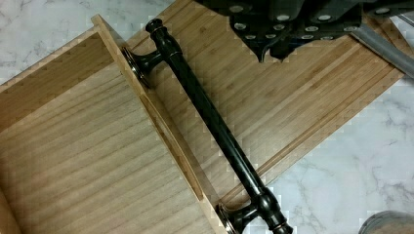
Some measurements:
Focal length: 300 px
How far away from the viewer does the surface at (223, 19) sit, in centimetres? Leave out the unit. 45.2
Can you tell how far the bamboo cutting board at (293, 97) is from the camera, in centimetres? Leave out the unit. 42.6
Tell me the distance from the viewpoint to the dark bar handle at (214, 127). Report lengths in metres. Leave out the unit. 0.370
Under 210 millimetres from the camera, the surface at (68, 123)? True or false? false
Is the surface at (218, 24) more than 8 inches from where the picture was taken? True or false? true
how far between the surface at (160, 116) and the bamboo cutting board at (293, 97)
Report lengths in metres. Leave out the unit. 0.191
